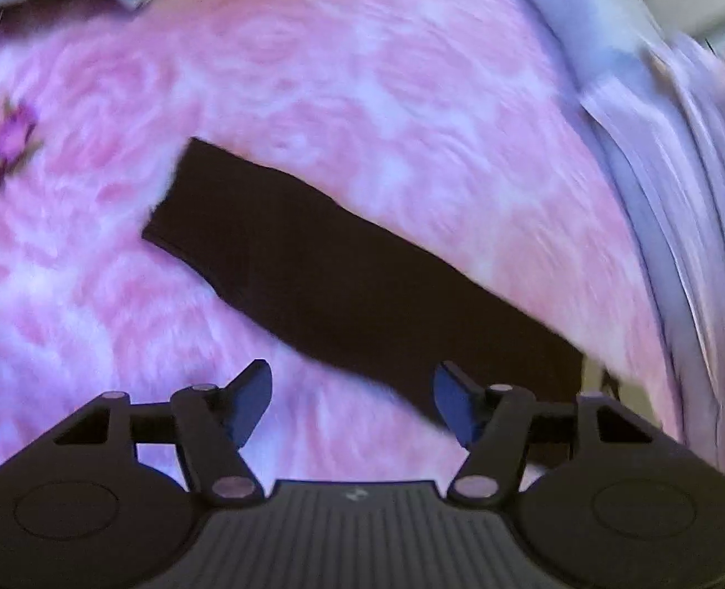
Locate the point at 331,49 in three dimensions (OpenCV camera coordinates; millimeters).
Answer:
(-20, -161, 235)

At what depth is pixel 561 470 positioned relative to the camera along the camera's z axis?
0.063m

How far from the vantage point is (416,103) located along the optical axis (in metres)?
0.269

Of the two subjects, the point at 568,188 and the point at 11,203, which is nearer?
the point at 11,203

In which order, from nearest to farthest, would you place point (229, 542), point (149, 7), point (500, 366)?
point (229, 542) → point (149, 7) → point (500, 366)

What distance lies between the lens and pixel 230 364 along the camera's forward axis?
0.569 ft

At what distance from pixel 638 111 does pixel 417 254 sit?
0.377m

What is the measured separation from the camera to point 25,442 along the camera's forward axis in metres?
0.116

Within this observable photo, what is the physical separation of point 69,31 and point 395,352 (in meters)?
0.251

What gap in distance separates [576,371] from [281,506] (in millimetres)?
327

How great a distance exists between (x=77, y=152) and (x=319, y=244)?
0.418 feet

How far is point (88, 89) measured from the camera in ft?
0.476

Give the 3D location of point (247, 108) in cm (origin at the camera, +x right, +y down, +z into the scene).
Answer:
(-6.2, -9.8, 19.6)

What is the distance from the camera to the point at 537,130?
357 millimetres

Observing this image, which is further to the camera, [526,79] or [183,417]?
[526,79]

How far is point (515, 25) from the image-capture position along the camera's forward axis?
1.270 feet

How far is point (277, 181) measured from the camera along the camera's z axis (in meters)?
0.195

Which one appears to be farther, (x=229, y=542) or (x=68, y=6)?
(x=68, y=6)

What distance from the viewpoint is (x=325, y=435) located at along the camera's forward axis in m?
0.193

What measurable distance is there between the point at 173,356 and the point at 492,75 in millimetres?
358

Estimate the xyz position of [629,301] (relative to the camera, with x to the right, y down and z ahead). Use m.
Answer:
(0.314, 0.013, 0.409)

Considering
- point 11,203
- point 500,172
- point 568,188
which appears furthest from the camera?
point 568,188

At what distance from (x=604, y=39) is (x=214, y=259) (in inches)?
20.39
